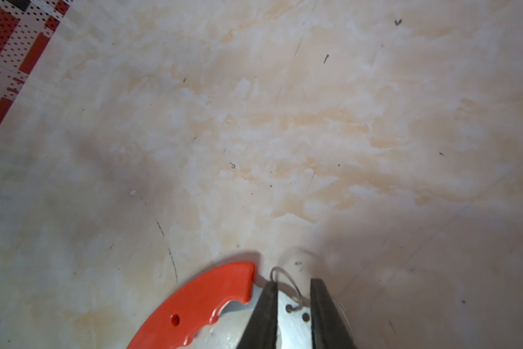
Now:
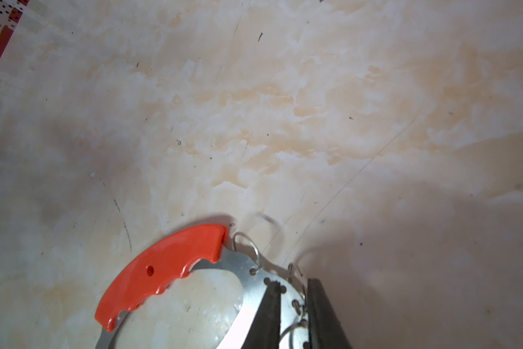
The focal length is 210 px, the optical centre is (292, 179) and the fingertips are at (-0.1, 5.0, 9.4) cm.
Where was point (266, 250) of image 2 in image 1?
[341, 298]
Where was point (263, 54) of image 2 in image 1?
[331, 77]
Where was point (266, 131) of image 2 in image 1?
[337, 161]
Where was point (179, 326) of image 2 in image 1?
out of view
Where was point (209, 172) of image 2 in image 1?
[269, 201]
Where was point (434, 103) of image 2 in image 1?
out of view
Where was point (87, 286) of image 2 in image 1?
[125, 316]
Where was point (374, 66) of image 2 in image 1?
[467, 98]
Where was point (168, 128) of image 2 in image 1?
[220, 150]
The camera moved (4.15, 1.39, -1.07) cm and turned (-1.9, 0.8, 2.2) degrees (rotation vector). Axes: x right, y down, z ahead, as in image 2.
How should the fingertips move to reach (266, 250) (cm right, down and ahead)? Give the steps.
Same point in image 1: (341, 298)
Lens distortion: small
With the camera's turn undone = (341, 298) rotated by (1.9, -0.8, -2.2) degrees = (341, 287)
Shift in x = 341 - 266 = 75 px
Pixels from centre = 341 - 292 = 49 px
Depth = (focal length * move right - pixels from centre * move ahead) / shift = (210 * 4.15 - 49 * (-1.07)) / 75 = (871.5 - (-52.43)) / 75 = 923.93 / 75 = 12.3 cm
Right of the camera: about -1.6 cm
Down from the camera: about 3.9 cm
Offset = (right, down, depth) - fingertips = (-1.6, 3.9, 12.3) - (-0.1, 5.0, 9.4) = (-1.5, -1.1, 2.9) cm
Would the fingertips close on that exact spot? no
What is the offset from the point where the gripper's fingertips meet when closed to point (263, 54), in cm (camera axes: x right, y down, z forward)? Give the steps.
Same point in image 1: (331, 77)
Lens distortion: small
With the camera's turn undone = (331, 77) rotated by (1.9, -0.8, -2.2) degrees = (324, 67)
Shift in x = 324 - 263 = 61 px
Pixels from centre = 324 - 292 = 32 px
Depth = (focal length * move right - pixels from centre * move ahead) / shift = (210 * 4.15 - 32 * (-1.07)) / 61 = (871.5 - (-34.24)) / 61 = 905.74 / 61 = 14.8 cm
Right of the camera: about -2.0 cm
Down from the camera: about -8.2 cm
Offset = (right, down, depth) - fingertips = (-2.0, -8.2, 14.8) - (-0.1, 5.0, 9.4) = (-1.9, -13.2, 5.4) cm
Would the fingertips close on that exact spot? no
